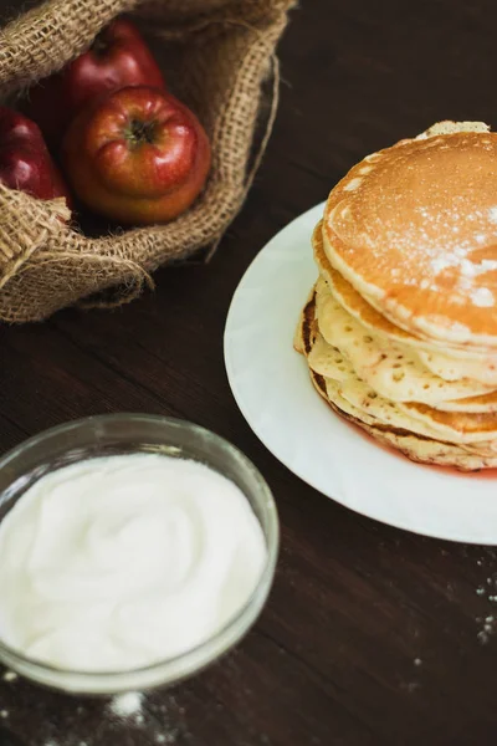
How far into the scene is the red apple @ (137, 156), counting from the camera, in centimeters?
67.4
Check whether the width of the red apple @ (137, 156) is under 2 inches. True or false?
false
